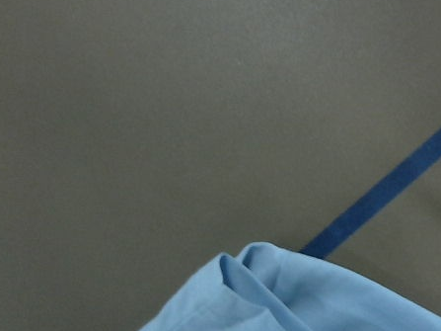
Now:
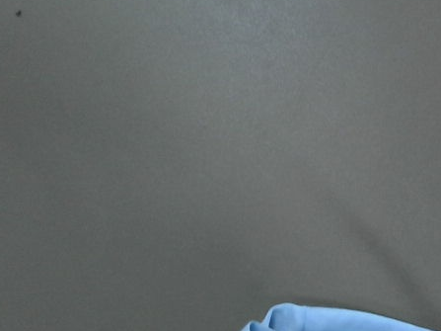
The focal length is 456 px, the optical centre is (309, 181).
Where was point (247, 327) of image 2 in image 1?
moved
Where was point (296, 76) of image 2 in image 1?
out of view
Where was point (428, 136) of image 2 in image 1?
out of view
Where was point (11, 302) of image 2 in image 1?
out of view
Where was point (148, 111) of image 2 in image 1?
out of view
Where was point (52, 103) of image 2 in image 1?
out of view
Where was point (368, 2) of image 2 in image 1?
out of view
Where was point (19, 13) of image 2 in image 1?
out of view
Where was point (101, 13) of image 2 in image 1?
out of view
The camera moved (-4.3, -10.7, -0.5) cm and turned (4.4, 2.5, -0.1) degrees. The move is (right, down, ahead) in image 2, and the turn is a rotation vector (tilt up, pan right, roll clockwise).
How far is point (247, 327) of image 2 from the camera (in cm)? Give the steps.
In image 1: it moved, so can't triangulate
Depth by eye ≈ 21.3 cm
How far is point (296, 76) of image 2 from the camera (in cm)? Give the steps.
In image 1: out of view, so can't triangulate
Depth by eye ≈ 24.3 cm
